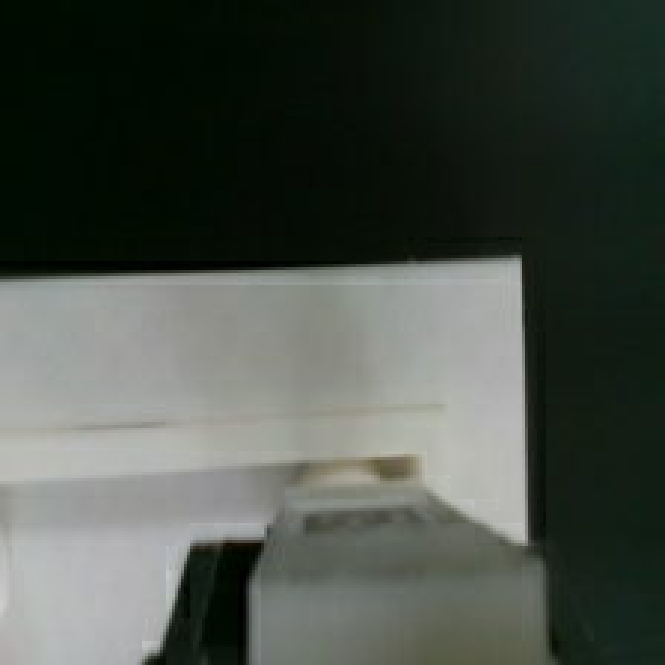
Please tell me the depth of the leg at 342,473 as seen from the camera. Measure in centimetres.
11.7 centimetres
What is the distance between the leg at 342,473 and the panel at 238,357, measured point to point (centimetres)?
3.0 centimetres
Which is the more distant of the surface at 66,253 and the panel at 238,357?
the surface at 66,253
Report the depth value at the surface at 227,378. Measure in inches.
4.4 inches
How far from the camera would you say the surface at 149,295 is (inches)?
4.3 inches
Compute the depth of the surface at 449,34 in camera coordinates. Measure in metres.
0.141 metres
